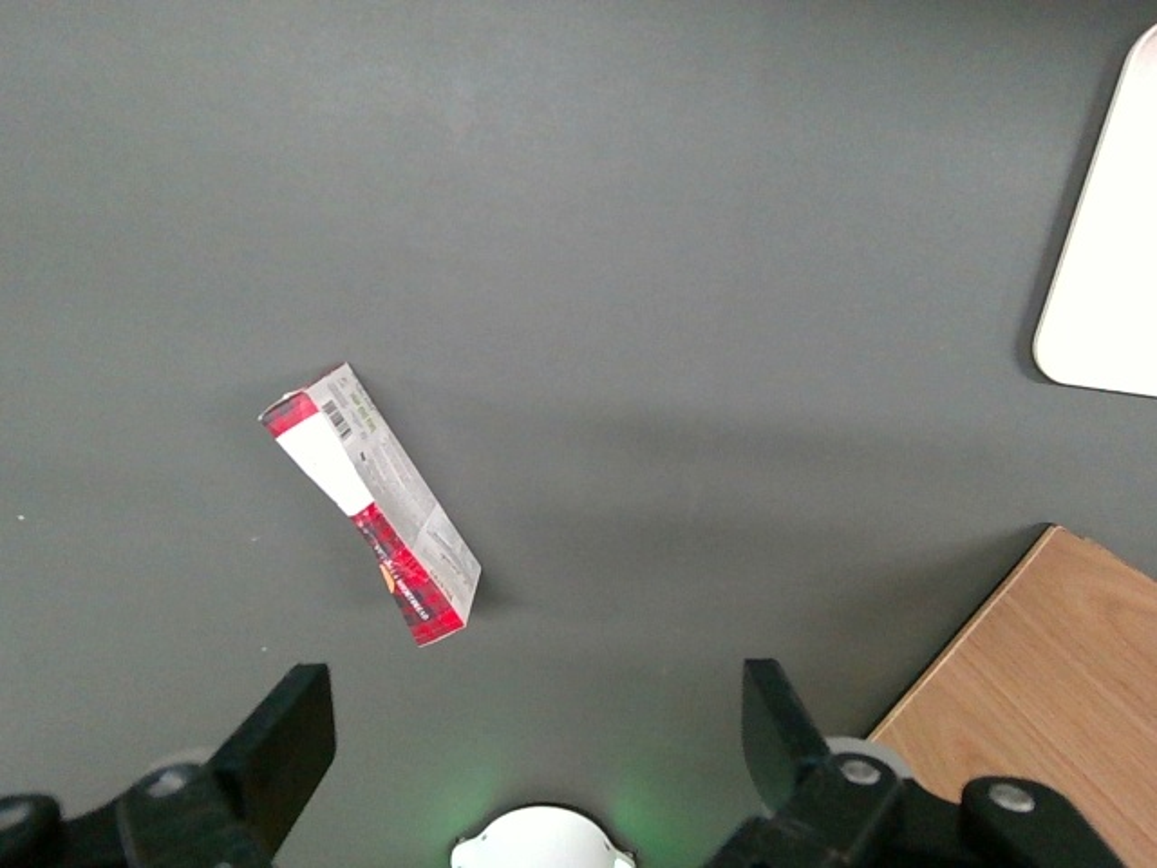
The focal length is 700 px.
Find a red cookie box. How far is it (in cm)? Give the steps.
Location: (373, 503)
Opposite edges: (302, 389), (461, 628)
Span in the image = sqrt((461 - 302)^2 + (628 - 389)^2) = 287 px
True span ≈ 21.1 cm
Depth = focal length * true span / span in the image = 700 * 21.1 / 287 = 51.5 cm
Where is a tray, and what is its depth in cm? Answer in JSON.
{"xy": [1107, 254], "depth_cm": 54.1}
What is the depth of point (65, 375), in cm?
58.1
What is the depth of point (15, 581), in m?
0.640
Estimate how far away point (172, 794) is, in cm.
10.0
